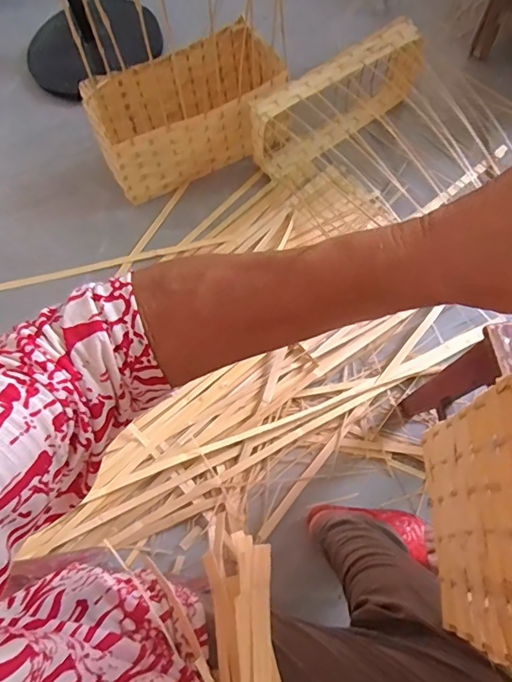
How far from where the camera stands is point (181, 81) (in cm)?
106.9

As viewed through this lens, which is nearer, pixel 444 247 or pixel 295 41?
pixel 444 247

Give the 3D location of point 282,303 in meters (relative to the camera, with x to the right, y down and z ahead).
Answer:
(0.013, -0.018, 0.218)

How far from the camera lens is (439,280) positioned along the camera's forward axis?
18.6 cm

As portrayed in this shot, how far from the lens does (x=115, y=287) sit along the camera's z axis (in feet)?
0.827

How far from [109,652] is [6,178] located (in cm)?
117.3

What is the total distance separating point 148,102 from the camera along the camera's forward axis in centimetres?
107.9

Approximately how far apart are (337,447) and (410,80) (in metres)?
0.938

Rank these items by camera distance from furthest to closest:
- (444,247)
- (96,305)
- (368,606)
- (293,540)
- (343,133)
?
1. (343,133)
2. (293,540)
3. (368,606)
4. (96,305)
5. (444,247)

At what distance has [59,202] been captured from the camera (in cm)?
119.6

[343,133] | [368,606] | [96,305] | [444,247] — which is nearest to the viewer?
[444,247]

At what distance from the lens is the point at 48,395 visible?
0.744ft

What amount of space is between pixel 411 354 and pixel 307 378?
0.748 ft

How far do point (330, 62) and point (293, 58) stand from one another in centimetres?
29.5

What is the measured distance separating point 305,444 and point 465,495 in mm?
495

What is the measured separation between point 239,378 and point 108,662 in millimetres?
584

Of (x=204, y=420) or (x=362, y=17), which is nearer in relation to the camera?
(x=204, y=420)

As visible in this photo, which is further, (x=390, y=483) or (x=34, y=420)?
(x=390, y=483)

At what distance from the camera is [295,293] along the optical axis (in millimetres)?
213

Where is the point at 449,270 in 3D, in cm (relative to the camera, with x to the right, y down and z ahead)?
(7.8, -2.9, 18.0)

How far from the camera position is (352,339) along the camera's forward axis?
90.5 cm

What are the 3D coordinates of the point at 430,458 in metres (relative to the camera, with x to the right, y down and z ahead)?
(0.174, 0.117, 0.443)

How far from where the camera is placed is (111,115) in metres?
1.060
